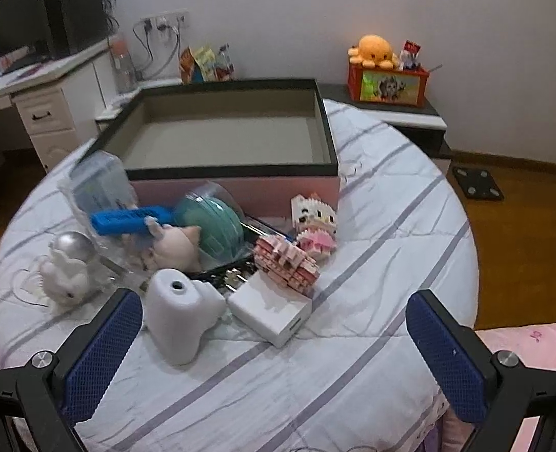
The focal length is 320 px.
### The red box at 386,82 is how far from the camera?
Around 44.3 in.

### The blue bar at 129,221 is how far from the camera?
Around 9.3 in.

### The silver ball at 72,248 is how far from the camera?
Around 9.0 in.

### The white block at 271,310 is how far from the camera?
Around 8.5 in.

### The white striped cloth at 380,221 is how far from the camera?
Around 11.7 in.

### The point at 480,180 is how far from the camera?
Around 56.5 in.

